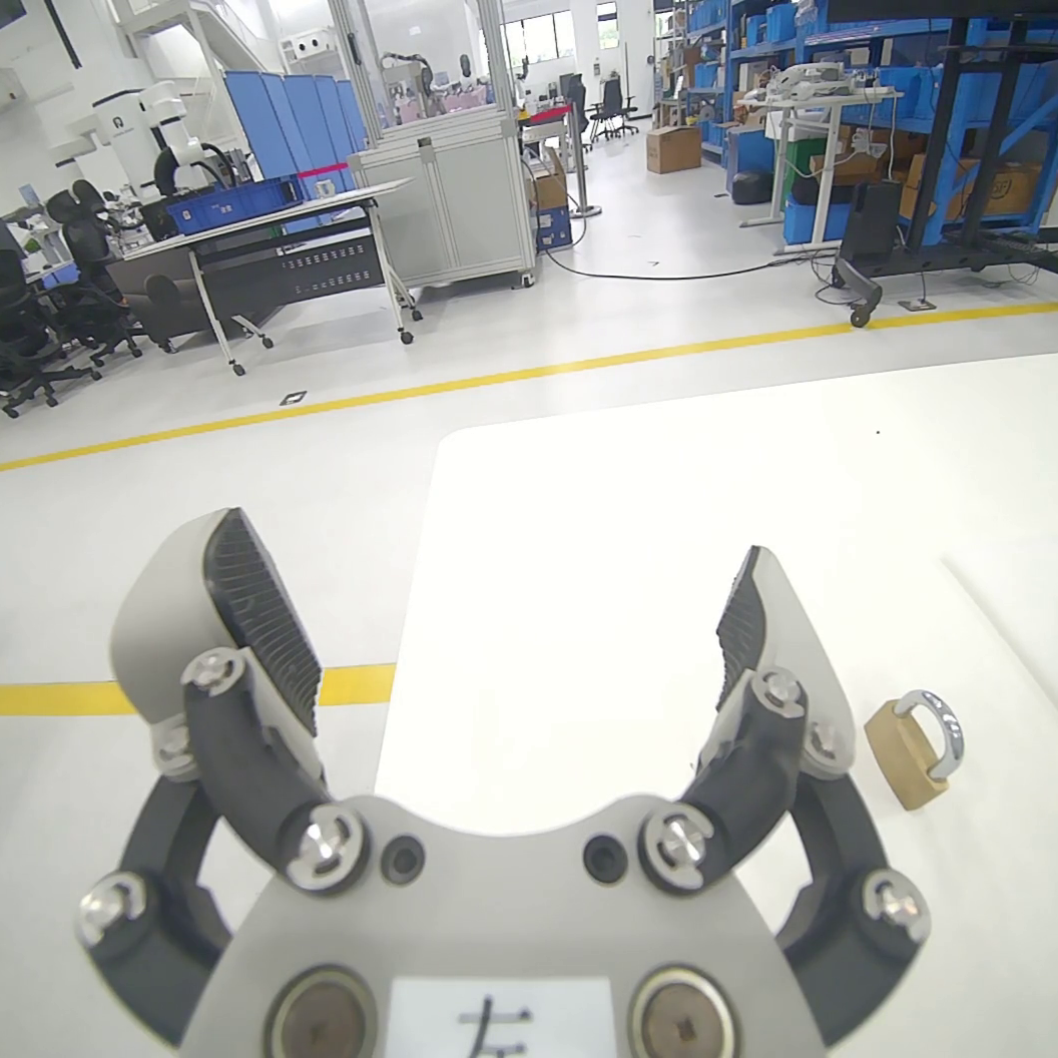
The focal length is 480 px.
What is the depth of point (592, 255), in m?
3.108
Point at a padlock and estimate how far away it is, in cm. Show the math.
Position in the image: (902, 750)
Opposite edges: (895, 701), (945, 790)
Apparent size = √((945 − 895)² + (790 − 701)²) = 102 px
Actual size ≈ 4.4 cm
Depth = focal length × actual size ÷ apparent size = 480 × 4.4 ÷ 102 = 20.7 cm
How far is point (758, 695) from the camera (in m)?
0.082
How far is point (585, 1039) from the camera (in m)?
0.044
